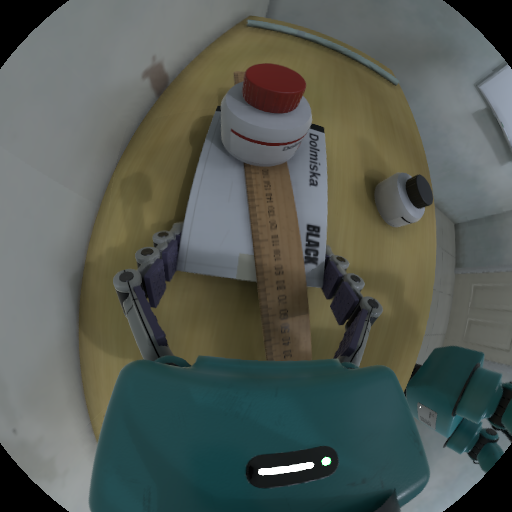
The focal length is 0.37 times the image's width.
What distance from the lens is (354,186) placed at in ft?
0.631

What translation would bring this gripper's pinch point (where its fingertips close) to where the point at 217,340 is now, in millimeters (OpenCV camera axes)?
(-32, 82, 9)

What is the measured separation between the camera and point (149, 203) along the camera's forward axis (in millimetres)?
159

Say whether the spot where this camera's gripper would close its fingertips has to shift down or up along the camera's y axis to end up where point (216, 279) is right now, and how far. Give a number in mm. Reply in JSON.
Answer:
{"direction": "down", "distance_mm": 27}

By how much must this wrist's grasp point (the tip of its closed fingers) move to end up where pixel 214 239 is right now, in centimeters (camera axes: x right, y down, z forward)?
(-2.5, -0.5, -2.5)

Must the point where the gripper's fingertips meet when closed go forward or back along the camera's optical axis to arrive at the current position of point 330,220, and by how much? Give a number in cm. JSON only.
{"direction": "forward", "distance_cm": 3.4}

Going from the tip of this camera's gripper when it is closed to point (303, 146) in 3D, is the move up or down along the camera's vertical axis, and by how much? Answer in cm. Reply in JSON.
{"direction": "up", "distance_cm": 8.7}

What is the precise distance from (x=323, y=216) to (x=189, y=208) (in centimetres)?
9.8

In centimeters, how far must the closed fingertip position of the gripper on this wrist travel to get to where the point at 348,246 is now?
10.5

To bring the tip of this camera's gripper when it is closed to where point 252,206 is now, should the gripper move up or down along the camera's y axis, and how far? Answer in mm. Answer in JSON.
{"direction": "up", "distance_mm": 27}

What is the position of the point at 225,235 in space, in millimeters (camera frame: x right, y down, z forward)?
(-20, -14, 125)

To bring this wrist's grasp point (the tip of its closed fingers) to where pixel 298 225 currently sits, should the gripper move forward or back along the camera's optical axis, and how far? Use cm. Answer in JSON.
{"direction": "back", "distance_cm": 1.9}

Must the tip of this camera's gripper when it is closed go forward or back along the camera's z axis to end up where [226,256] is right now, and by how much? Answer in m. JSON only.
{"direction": "back", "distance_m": 0.025}

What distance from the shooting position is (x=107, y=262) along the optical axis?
0.148 meters

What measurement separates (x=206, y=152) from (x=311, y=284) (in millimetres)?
126

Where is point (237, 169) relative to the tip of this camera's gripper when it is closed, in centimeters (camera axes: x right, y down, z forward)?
(-1.1, -5.8, -1.9)

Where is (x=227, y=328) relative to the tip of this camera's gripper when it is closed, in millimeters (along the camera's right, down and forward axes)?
(-23, 71, 11)

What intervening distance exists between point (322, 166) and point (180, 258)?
5.21 inches

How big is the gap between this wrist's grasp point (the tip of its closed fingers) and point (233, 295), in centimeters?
4.6

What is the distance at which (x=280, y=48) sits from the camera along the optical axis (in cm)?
20.8
